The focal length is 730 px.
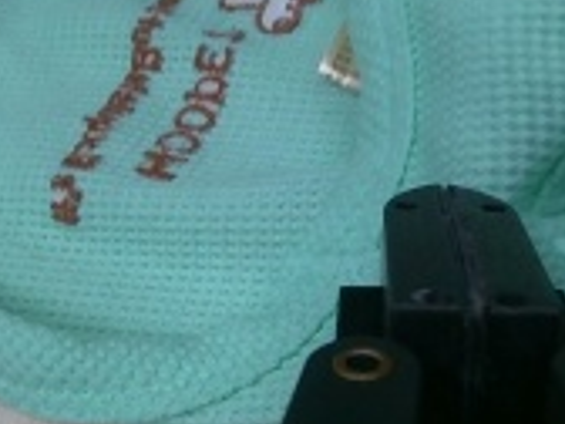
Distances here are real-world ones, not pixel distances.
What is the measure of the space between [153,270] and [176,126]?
3.4cm

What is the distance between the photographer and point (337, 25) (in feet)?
0.540

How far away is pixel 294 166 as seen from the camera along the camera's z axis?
146 millimetres

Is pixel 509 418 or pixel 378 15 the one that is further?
pixel 378 15

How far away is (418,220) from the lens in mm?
90

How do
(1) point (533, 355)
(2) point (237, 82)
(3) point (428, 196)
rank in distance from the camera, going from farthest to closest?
(2) point (237, 82) > (3) point (428, 196) > (1) point (533, 355)

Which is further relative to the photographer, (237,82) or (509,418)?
(237,82)

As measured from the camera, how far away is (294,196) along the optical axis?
0.135 meters

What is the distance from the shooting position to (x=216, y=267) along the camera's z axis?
0.139 metres

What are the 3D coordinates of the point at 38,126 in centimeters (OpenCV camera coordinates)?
(-5.4, -2.0, 17.2)

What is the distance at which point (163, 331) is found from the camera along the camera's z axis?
0.140m

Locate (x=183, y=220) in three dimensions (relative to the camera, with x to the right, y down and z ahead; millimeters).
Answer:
(-19, 2, 148)

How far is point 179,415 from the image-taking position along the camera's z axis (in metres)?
0.110

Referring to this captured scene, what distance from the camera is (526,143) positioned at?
101mm

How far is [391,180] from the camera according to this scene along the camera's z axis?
0.120 meters

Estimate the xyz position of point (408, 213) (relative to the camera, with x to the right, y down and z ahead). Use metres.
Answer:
(0.016, 0.000, 0.092)

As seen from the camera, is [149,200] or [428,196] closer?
[428,196]

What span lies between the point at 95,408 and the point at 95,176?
2.09 inches

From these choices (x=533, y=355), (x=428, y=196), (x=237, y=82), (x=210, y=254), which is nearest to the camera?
(x=533, y=355)

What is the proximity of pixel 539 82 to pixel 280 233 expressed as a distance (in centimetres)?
5.3

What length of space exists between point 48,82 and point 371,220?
0.097 meters

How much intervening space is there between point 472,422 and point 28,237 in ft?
0.364

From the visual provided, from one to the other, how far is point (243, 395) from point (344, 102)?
0.231 ft
